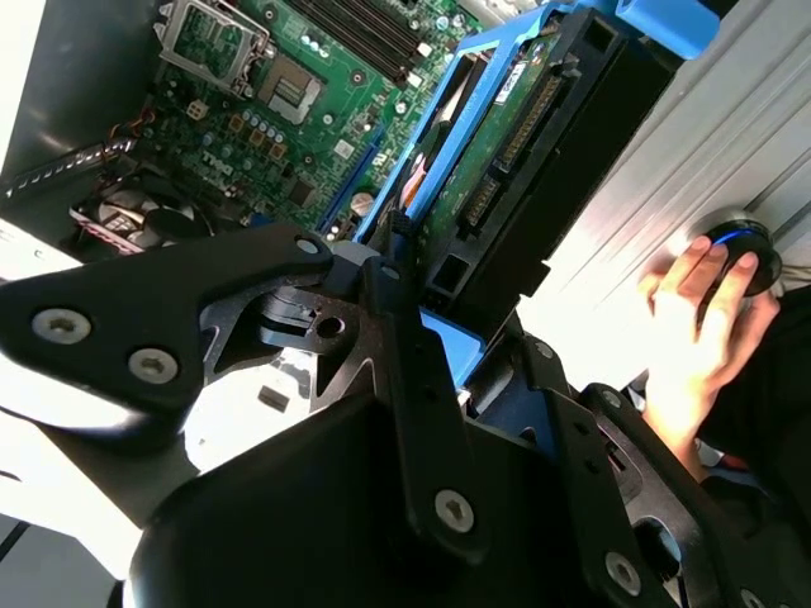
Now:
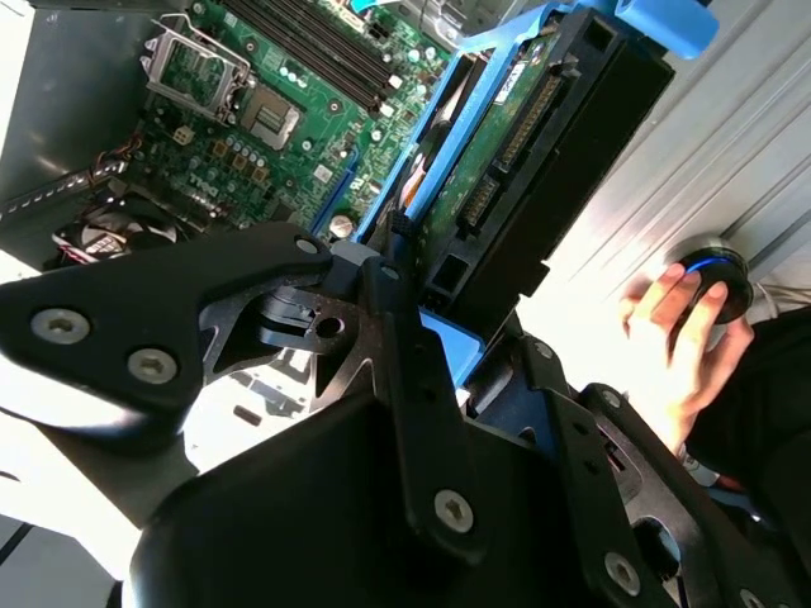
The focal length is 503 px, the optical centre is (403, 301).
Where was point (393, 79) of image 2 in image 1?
[422, 46]
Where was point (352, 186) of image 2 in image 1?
[375, 162]
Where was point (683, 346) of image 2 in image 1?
[713, 318]
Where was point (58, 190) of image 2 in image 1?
[68, 167]
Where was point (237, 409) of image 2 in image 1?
[263, 391]
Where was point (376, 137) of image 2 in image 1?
[401, 110]
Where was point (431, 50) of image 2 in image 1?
[460, 17]
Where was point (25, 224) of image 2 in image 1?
[37, 201]
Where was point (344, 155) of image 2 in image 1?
[367, 128]
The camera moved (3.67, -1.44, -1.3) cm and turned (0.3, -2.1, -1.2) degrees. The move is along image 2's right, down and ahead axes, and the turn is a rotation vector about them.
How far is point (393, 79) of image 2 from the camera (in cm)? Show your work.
Match in image 1: (422, 46)
Lens distortion: small
Without the rotation = (422, 46) rotated by (-0.3, 2.1, 1.2) degrees = (446, 49)
Shift in x = 446 − 393 = 53 px
Pixels from centre = 446 − 403 = 43 px
Depth = (focal length × move right − pixels from centre × move ahead) ÷ shift = (503 × 3.67 − 43 × (-1.3)) ÷ 53 = (1846.01 − (-55.9)) ÷ 53 = 1901.91 ÷ 53 = 35.9 cm
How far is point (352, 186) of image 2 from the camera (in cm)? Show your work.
Match in image 1: (375, 162)
Lens distortion: small
Without the rotation = (375, 162) rotated by (-0.3, 2.1, 1.2) degrees = (396, 165)
Shift in x = 396 − 352 = 44 px
Pixels from centre = 396 − 403 = -7 px
Depth = (focal length × move right − pixels from centre × move ahead) ÷ shift = (503 × 3.67 − (-7) × (-1.3)) ÷ 44 = (1846.01 − 9.1) ÷ 44 = 1836.91 ÷ 44 = 41.7 cm
